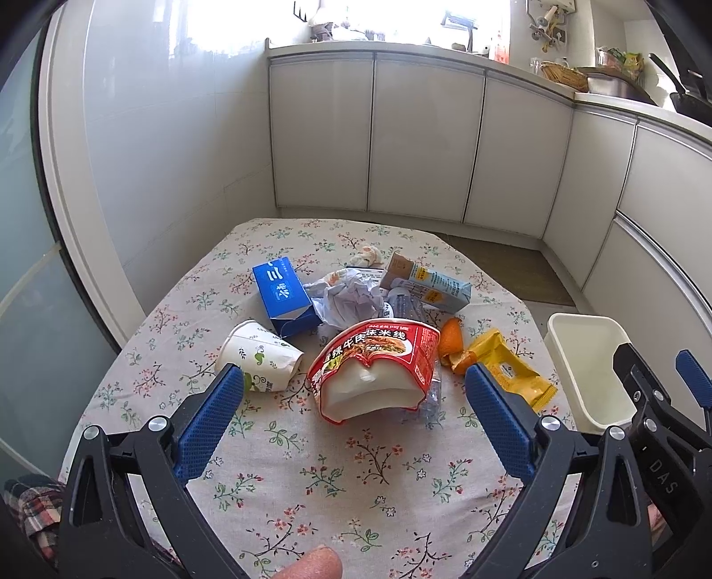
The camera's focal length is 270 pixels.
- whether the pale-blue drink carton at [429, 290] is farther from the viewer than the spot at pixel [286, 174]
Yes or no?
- no
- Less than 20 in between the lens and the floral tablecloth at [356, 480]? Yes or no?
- yes
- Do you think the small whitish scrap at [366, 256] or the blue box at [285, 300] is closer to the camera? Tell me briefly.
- The blue box, I think.
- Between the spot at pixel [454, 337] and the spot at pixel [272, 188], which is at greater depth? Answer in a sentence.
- It would be the spot at pixel [272, 188].
